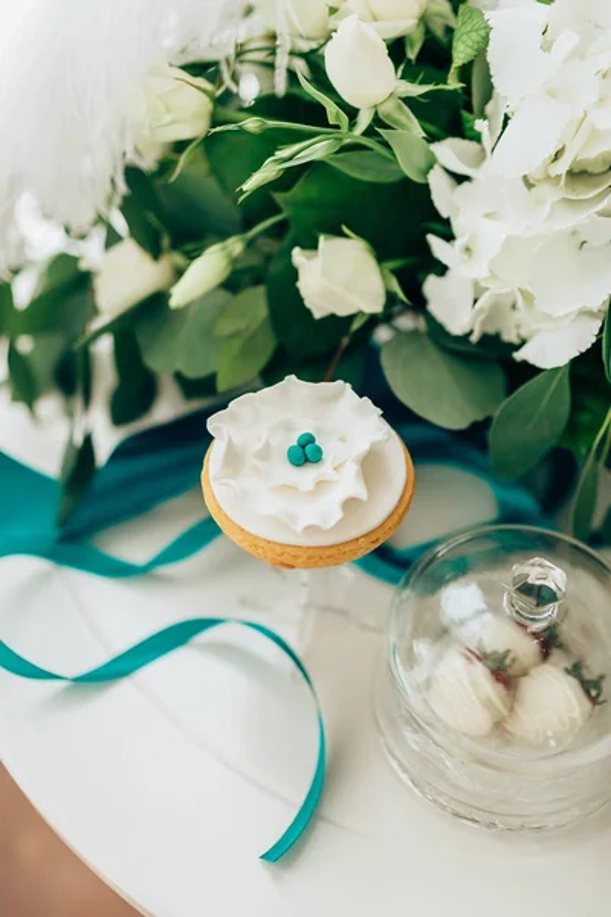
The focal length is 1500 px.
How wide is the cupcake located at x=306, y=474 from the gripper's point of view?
Roughly 7.2 centimeters
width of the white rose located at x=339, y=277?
Roughly 3.6 centimeters
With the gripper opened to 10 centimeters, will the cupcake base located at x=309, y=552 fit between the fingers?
Yes
